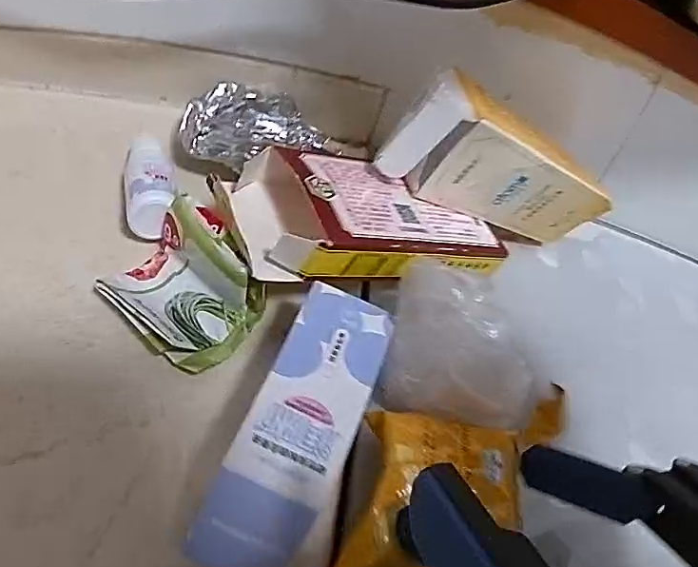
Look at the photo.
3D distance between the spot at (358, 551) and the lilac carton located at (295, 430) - 4.6 centimetres.
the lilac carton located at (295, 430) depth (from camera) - 18.3 centimetres.
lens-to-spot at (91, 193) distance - 26.6 centimetres.
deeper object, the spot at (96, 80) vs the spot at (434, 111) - The spot at (96, 80).
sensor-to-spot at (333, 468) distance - 17.9 centimetres.
